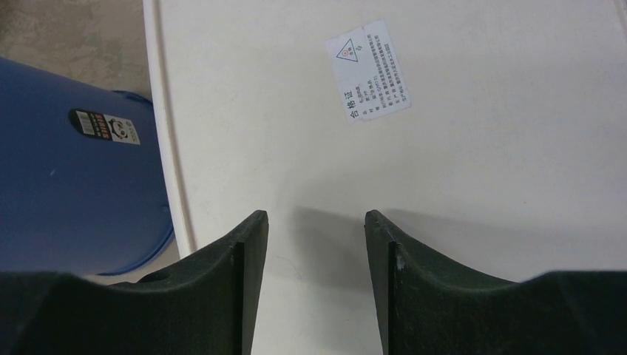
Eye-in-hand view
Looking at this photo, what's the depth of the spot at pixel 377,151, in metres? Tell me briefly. Estimated at 0.155 metres.
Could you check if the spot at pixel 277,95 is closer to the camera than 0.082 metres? No.
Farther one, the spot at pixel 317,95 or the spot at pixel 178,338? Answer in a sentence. My answer is the spot at pixel 317,95.
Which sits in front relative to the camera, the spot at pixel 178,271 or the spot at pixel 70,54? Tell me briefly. The spot at pixel 178,271, it seems.
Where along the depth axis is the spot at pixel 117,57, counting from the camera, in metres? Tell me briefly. Maybe 0.440 metres.
